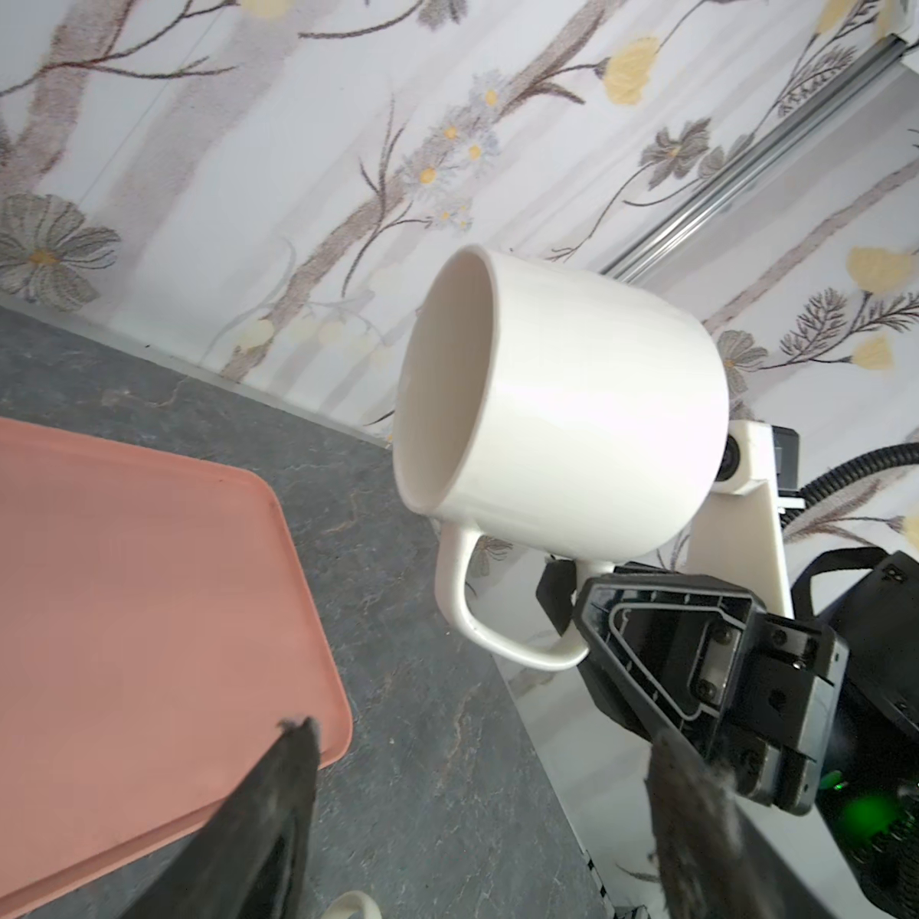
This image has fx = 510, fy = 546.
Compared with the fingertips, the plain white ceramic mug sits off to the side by 23 mm to the right.
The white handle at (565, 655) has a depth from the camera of 185 mm.
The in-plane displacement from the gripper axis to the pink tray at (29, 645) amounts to 255 mm to the left and 134 mm down.
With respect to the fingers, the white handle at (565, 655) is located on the right.
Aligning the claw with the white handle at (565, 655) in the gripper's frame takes 32 mm to the right and 56 mm down.
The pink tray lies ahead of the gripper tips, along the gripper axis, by 156 mm.
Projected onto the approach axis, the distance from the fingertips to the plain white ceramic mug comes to 70 mm.
